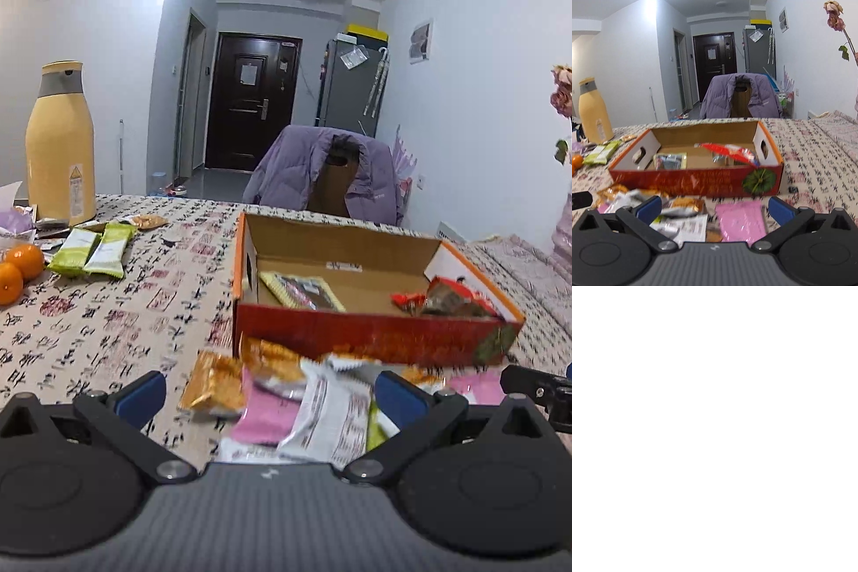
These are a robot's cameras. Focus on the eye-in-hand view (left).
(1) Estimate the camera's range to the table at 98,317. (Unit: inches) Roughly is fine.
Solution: About 12 in.
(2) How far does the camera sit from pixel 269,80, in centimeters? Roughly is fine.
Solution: About 402 cm.
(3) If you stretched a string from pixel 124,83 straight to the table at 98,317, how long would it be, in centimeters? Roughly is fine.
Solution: About 271 cm.
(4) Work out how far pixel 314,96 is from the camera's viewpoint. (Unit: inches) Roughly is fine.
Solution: About 164 in.
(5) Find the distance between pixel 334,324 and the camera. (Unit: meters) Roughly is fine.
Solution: About 0.27 m.
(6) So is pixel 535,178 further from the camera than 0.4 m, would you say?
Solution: Yes.
